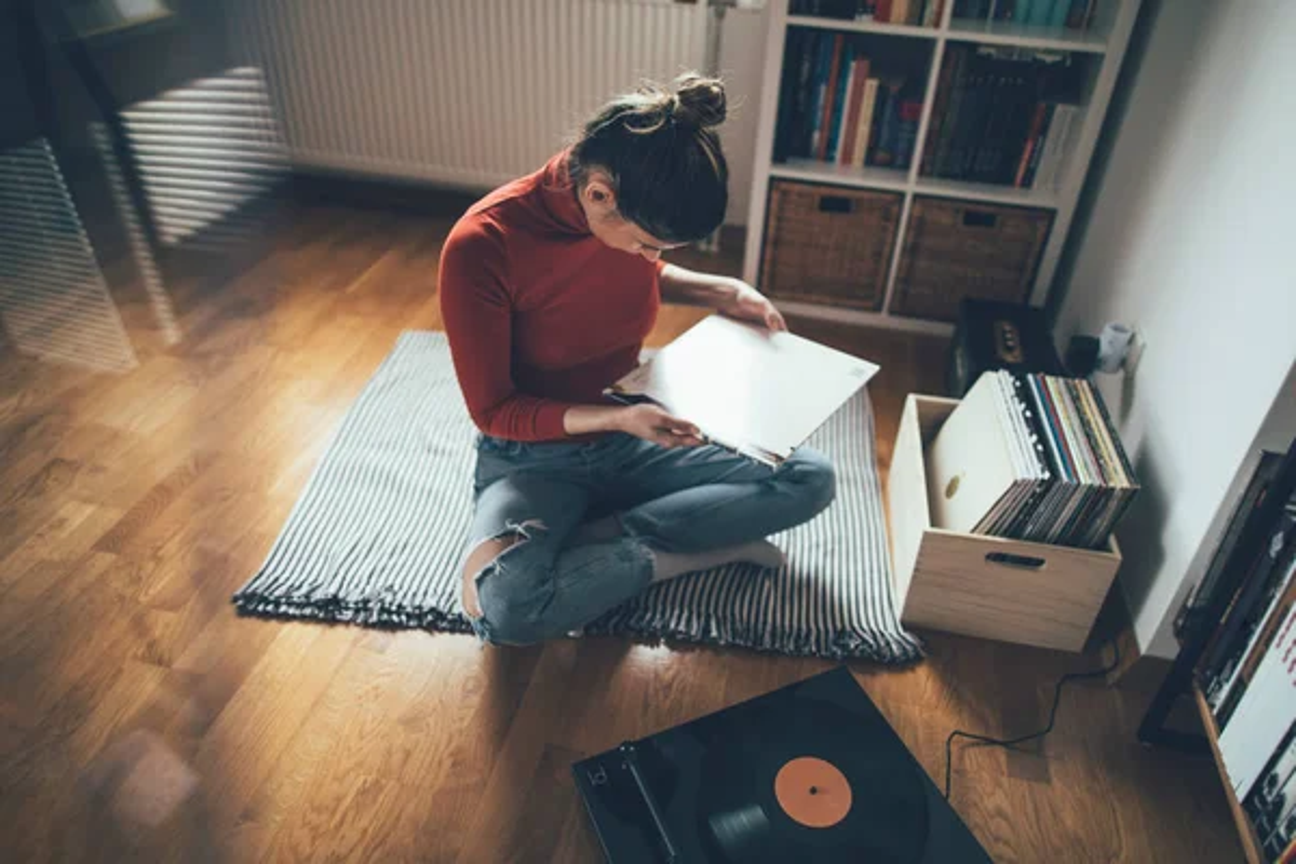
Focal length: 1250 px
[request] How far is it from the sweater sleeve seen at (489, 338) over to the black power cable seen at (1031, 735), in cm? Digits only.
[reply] 103.7
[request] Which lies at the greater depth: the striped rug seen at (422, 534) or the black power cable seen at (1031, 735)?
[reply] striped rug
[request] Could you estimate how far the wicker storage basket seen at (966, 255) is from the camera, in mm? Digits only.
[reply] 2787
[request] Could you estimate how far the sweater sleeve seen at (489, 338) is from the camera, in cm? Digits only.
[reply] 182.6
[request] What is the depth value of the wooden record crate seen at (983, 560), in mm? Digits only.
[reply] 2001
